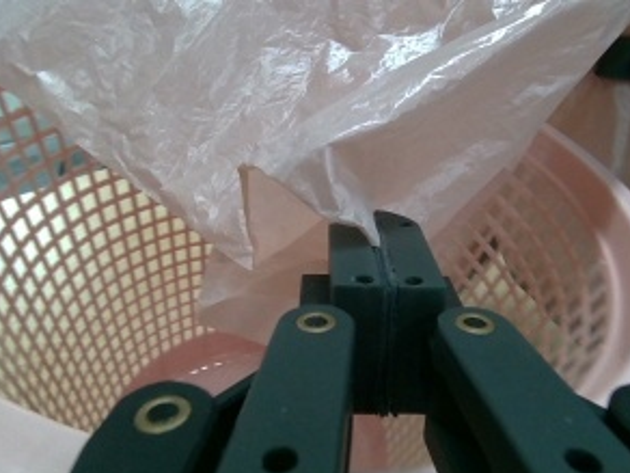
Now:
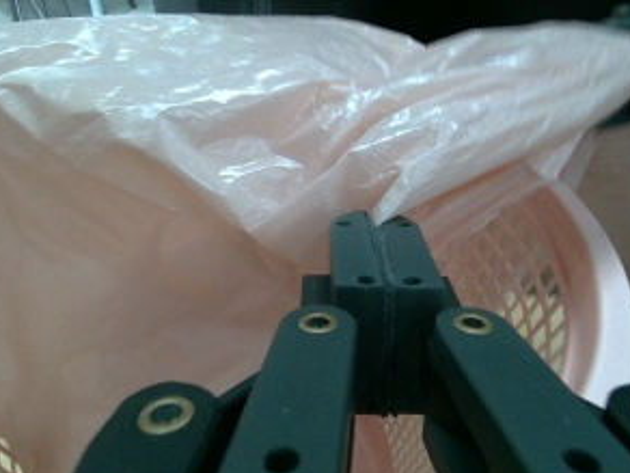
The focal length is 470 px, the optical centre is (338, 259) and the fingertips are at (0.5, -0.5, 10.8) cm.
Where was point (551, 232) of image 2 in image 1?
[572, 188]
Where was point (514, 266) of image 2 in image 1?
[533, 225]
